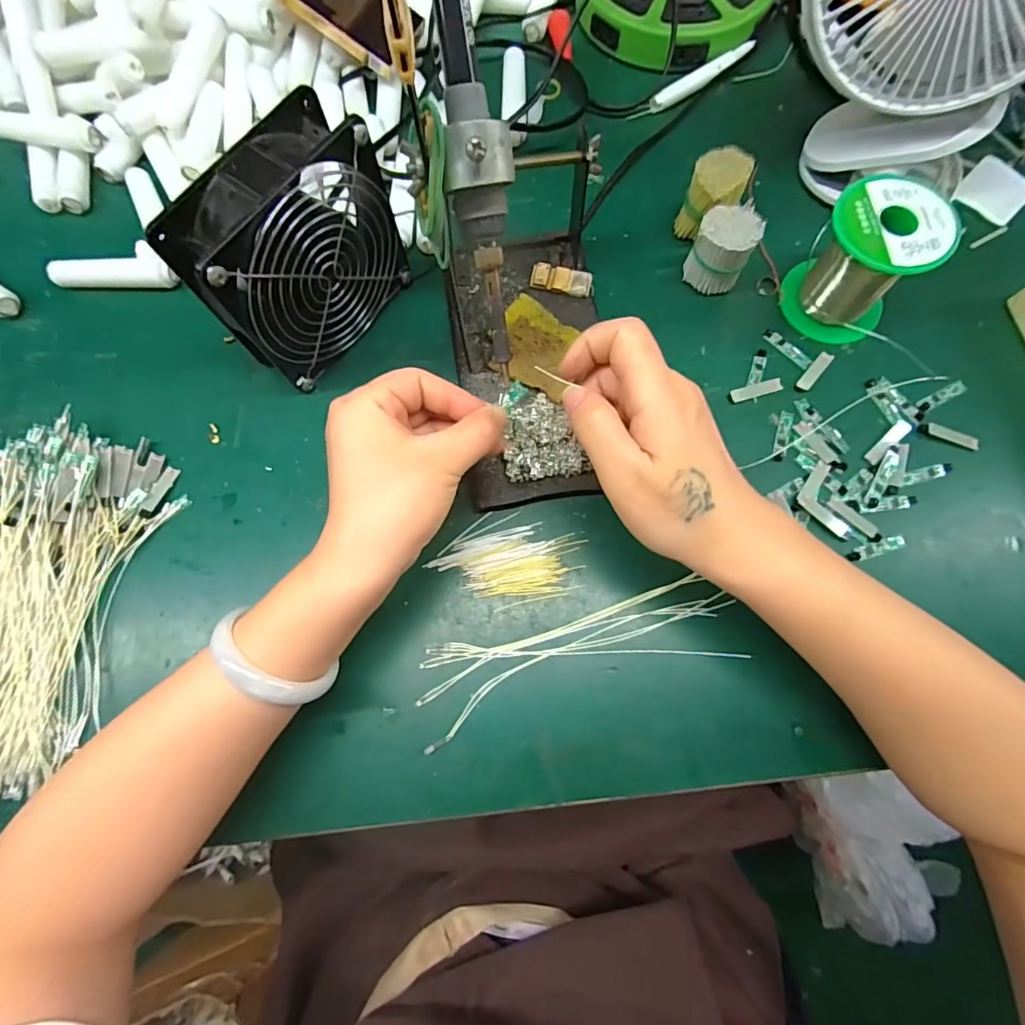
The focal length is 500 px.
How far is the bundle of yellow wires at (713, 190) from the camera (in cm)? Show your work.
Edge pixels: (724, 146), (690, 240)
Physical size ≈ 7.0 cm
Apparent size = √((724 − 690)² + (240 − 146)²) = 100 px
Depth = focal length × physical size ÷ apparent size = 500 × 7.0 ÷ 100 = 35.0 cm
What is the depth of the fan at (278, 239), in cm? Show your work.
Edge pixels: (191, 292), (367, 128)
Physical size ≈ 14.6 cm
Apparent size = √((367 − 191)² + (292 − 128)²) = 241 px
Depth = focal length × physical size ÷ apparent size = 500 × 14.6 ÷ 241 = 30.3 cm
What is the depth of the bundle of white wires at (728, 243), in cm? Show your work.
Edge pixels: (750, 201), (697, 292)
Physical size ≈ 7.1 cm
Apparent size = √((750 − 697)² + (292 − 201)²) = 105 px
Depth = focal length × physical size ÷ apparent size = 500 × 7.1 ÷ 105 = 33.8 cm
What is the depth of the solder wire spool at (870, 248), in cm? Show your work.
Edge pixels: (787, 323), (936, 191)
Physical size ≈ 12.6 cm
Apparent size = √((936 − 787)² + (323 − 191)²) = 199 px
Depth = focal length × physical size ÷ apparent size = 500 × 12.6 ÷ 199 = 31.7 cm
